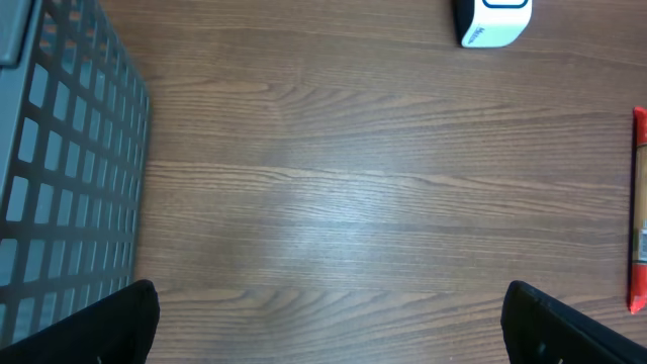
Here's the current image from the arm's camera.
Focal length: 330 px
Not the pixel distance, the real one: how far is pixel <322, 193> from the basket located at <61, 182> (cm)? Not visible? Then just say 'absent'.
Around 28.5 centimetres.
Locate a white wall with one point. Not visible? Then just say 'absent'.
absent
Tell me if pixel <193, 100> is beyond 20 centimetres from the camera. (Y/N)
Y.
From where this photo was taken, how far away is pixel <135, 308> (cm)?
Around 8.6 centimetres.
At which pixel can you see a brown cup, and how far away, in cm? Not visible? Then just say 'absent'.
absent
